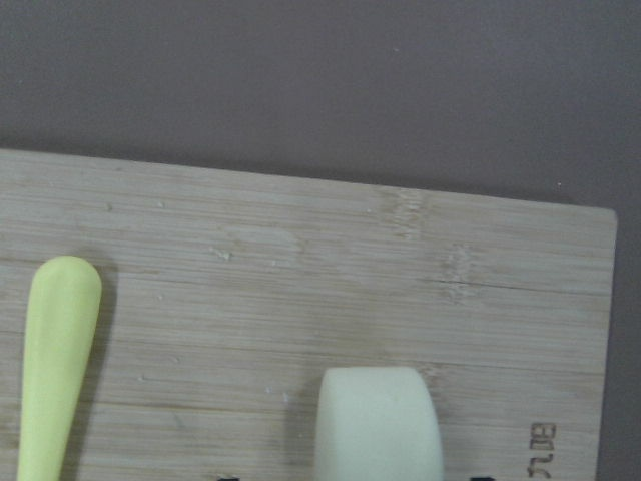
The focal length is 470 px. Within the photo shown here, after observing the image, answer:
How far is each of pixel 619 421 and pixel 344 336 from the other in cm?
12.8

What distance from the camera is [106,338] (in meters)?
0.162

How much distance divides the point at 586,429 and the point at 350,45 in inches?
6.92

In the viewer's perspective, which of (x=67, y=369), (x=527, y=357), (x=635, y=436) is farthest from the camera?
(x=635, y=436)

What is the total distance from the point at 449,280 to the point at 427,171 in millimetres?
46

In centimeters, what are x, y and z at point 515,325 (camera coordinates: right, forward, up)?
(7.3, 17.6, -3.1)

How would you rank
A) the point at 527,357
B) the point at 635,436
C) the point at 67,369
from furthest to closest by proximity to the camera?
the point at 635,436 > the point at 527,357 > the point at 67,369

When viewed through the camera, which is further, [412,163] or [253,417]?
[412,163]

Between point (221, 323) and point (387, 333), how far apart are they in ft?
0.196

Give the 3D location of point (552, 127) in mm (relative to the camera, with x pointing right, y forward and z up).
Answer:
(97, 194, 48)

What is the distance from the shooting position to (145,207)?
0.164 metres

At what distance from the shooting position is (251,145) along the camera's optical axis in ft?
0.601

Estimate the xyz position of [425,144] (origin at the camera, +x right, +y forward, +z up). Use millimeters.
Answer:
(42, 189, 40)

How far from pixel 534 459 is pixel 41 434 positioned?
17.5 cm

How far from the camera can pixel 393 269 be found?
0.562ft

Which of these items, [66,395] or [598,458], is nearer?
[66,395]

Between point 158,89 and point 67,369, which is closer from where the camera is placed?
point 67,369

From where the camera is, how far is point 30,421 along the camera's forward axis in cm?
15.3

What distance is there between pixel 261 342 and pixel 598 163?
15.7 centimetres

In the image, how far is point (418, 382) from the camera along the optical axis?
14.6 centimetres

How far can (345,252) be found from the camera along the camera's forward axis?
0.557ft

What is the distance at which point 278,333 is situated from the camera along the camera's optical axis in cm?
16.7

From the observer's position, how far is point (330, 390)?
0.142 m
